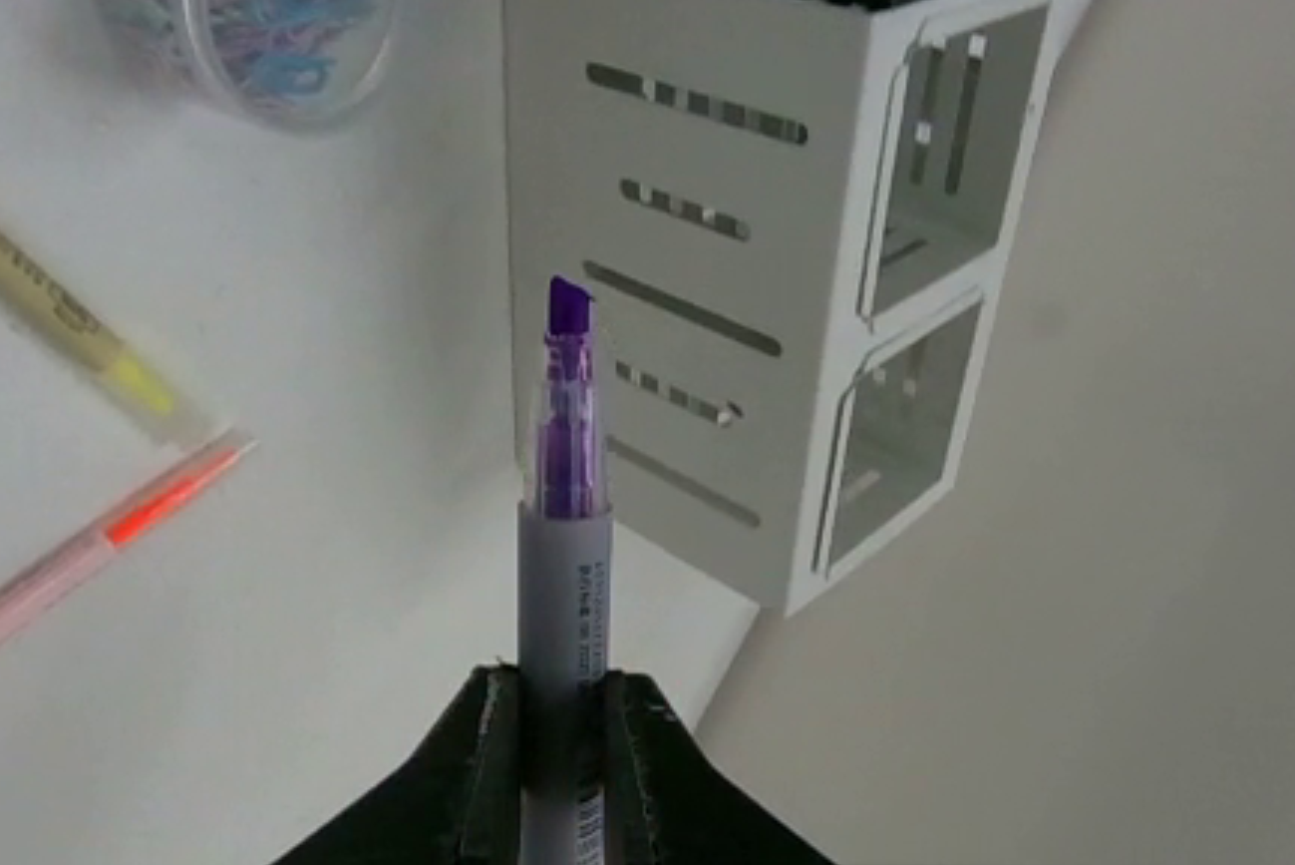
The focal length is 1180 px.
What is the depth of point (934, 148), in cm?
36.7
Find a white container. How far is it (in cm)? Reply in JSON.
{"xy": [764, 267], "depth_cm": 32.5}
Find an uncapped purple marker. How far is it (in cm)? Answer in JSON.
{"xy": [563, 567], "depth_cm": 13.4}
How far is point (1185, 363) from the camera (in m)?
0.59
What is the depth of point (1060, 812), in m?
0.58
